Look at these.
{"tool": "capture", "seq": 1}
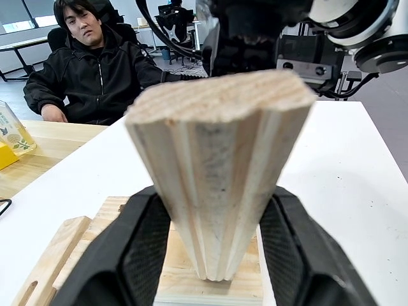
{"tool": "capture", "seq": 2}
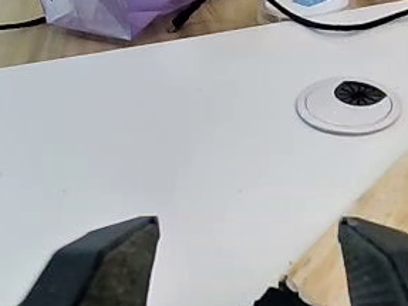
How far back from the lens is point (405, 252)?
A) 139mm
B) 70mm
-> B) 70mm
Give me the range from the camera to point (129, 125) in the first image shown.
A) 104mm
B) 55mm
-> B) 55mm
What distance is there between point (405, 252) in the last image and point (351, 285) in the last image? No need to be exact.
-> 21mm
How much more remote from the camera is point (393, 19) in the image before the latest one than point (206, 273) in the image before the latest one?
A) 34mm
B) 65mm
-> B) 65mm
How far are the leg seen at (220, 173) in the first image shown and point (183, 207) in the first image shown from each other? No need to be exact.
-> 25mm
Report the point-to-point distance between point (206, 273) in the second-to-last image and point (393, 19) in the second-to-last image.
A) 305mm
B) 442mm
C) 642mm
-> A) 305mm
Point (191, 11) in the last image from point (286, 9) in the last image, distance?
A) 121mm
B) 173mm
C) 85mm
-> C) 85mm
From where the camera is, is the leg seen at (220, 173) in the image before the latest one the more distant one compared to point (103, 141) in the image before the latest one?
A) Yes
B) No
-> B) No
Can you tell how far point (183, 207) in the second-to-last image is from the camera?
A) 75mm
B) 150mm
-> A) 75mm
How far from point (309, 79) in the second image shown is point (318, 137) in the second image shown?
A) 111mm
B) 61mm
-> B) 61mm
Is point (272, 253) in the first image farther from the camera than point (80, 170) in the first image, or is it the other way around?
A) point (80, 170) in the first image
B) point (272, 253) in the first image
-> A) point (80, 170) in the first image
